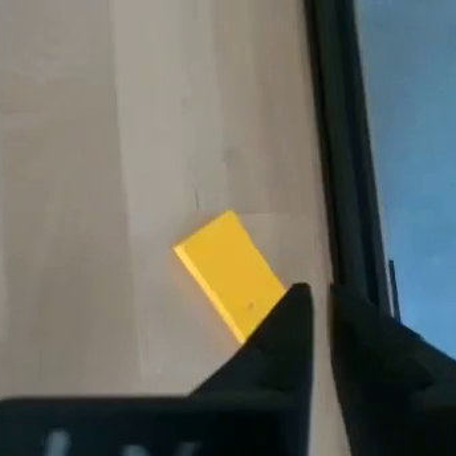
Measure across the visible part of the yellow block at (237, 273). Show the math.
Real size ≈ 2.9 cm
Opposite edges: (207, 295), (261, 256)
Size in the image = √((261 − 207)² + (295 − 256)²) = 67 px
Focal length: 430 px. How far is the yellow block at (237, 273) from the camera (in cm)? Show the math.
Distance = focal length × real size ÷ size in the image = 430 × 2.9 ÷ 67 = 18.6 cm
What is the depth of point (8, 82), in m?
0.170
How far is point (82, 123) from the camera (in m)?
0.180
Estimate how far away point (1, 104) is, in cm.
16.9
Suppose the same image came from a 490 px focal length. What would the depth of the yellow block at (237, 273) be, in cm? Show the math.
Distance = focal length × real size ÷ size in the image = 490 × 2.9 ÷ 67 = 21.2 cm
